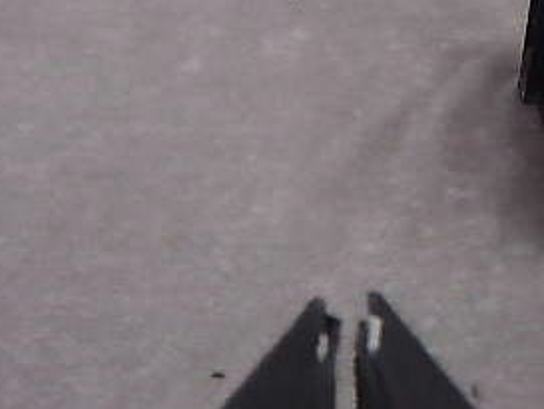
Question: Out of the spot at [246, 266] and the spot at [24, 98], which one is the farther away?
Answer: the spot at [24, 98]

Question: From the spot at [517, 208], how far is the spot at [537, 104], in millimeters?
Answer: 70 mm

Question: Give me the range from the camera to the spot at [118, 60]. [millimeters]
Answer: 410 mm

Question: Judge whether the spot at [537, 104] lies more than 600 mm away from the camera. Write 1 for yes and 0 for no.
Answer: 0

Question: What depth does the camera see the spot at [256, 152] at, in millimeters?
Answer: 351 mm

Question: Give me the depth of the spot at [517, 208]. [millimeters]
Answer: 318 mm

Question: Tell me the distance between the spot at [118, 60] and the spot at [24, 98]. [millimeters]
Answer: 45 mm

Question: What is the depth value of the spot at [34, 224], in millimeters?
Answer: 323 mm

